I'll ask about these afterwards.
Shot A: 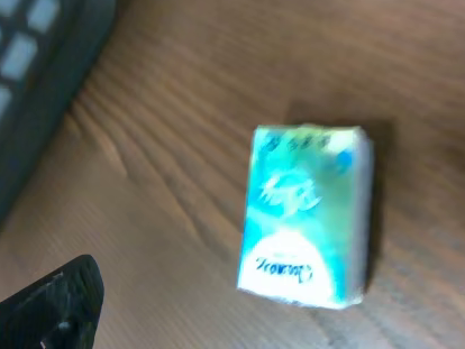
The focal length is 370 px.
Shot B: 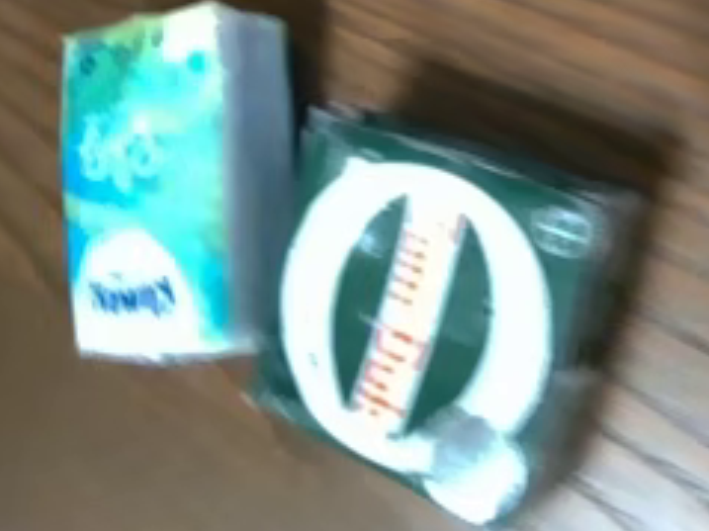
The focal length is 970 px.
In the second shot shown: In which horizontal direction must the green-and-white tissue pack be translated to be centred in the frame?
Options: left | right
right
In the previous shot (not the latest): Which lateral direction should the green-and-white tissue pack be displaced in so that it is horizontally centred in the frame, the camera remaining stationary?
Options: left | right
left
